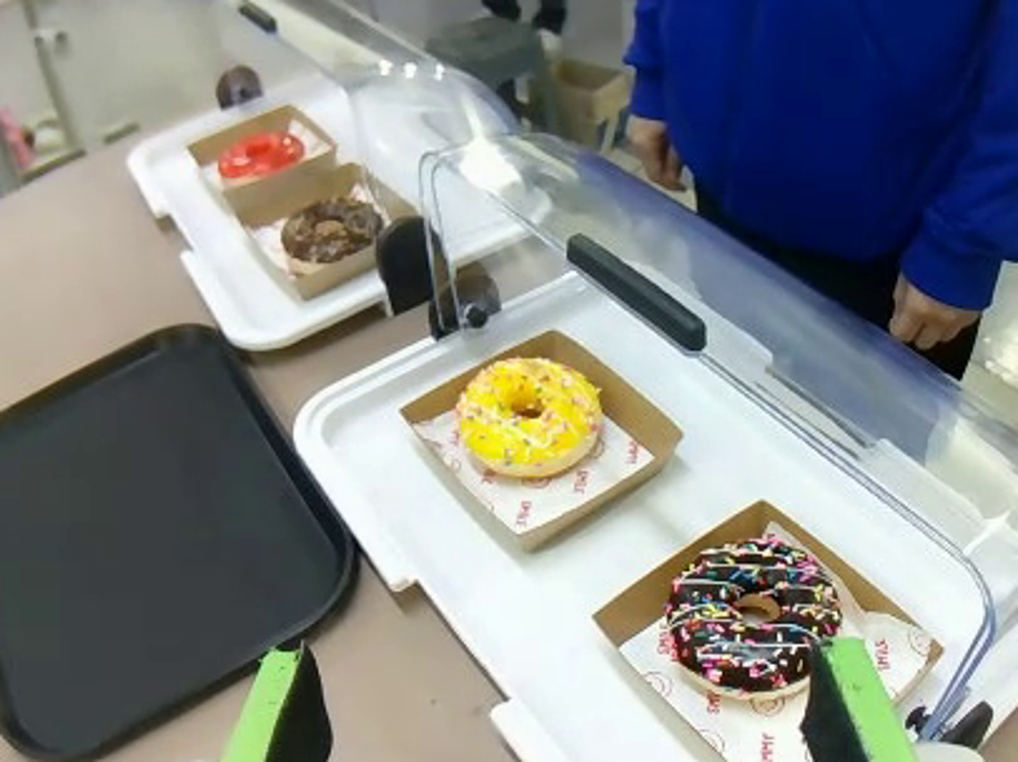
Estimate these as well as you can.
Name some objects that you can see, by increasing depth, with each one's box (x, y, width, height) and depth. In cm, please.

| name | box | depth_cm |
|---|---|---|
| chocolate sprinkle donut | [667, 536, 175, 158] | 46.1 |
| cardboard box | [594, 501, 324, 146] | 48.7 |
| yellow donut | [456, 358, 146, 121] | 58.9 |
| white tray | [128, 78, 394, 273] | 62.2 |
| brown chocolate donut | [281, 198, 103, 65] | 76.2 |
| cardboard box | [236, 163, 180, 135] | 81.7 |
| cardboard box | [188, 105, 150, 108] | 85.0 |
| gray stool | [426, 18, 136, 115] | 228.6 |
| cardboard box | [554, 58, 78, 95] | 257.4 |

